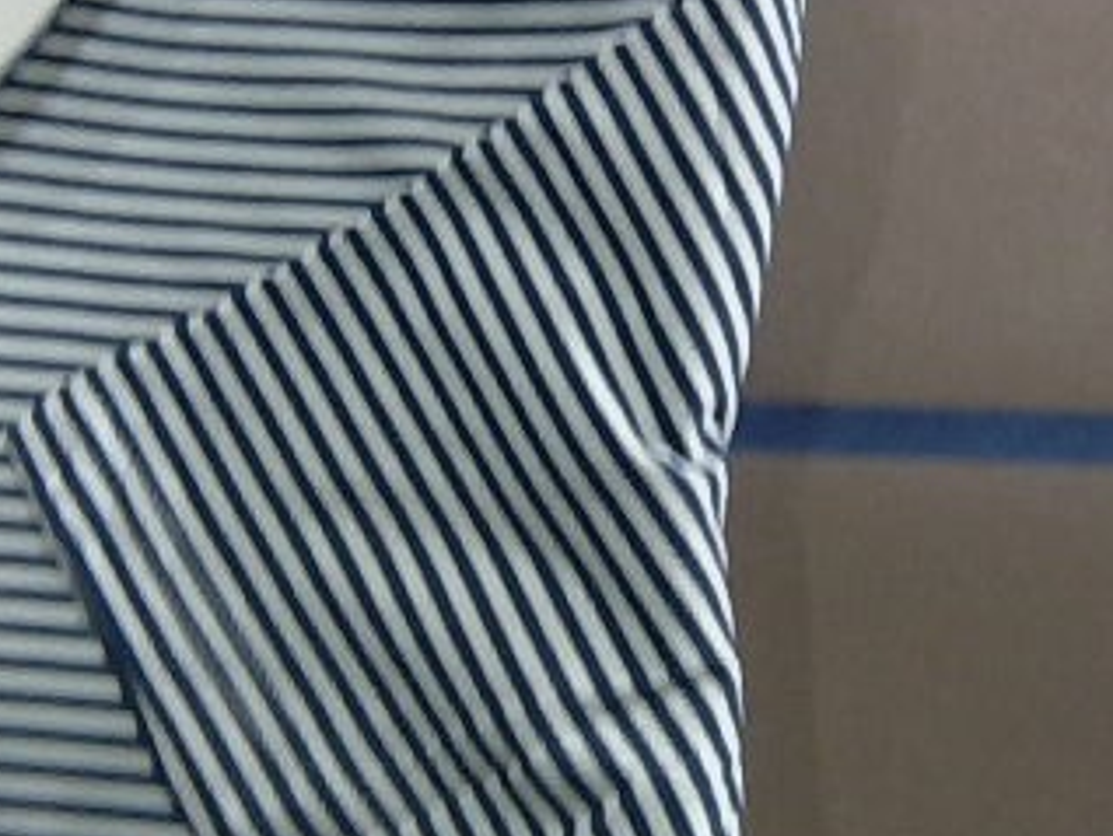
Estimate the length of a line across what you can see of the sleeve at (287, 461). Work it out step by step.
Real size ≈ 13.2 cm
Edges: (14, 449), (721, 481)
Apparent size = √((721 − 14)² + (481 − 449)²) = 708 px
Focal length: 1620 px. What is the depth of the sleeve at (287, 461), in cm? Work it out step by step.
Depth = focal length × real size / apparent size = 1620 × 13.2 / 708 = 30.2 cm
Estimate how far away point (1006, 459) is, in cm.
29.8
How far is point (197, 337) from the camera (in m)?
0.301
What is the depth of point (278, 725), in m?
0.281
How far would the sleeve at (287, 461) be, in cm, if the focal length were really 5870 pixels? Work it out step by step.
Depth = focal length × real size / apparent size = 5870 × 13.2 / 708 = 109.4 cm
